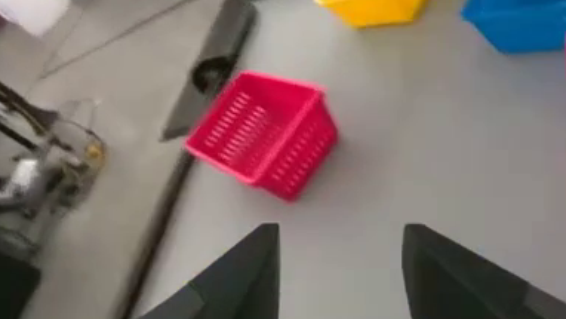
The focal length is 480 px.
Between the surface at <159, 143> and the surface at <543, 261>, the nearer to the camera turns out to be the surface at <543, 261>.
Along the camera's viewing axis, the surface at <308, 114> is 17.4 inches out.
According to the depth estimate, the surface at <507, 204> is 13.5 inches from the camera.
